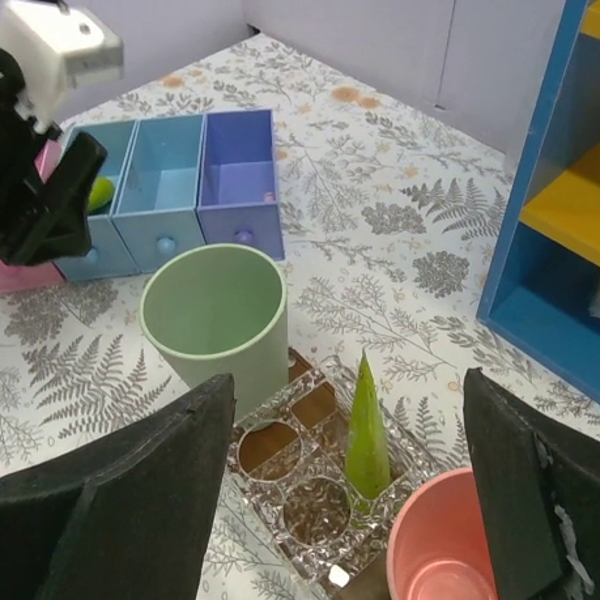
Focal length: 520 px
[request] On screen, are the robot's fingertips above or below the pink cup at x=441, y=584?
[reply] above
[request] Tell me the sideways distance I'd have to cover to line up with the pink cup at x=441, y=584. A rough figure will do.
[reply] 6 cm to the right
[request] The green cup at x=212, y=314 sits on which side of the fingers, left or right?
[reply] left
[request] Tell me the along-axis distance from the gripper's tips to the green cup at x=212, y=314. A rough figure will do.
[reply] roughly 16 cm
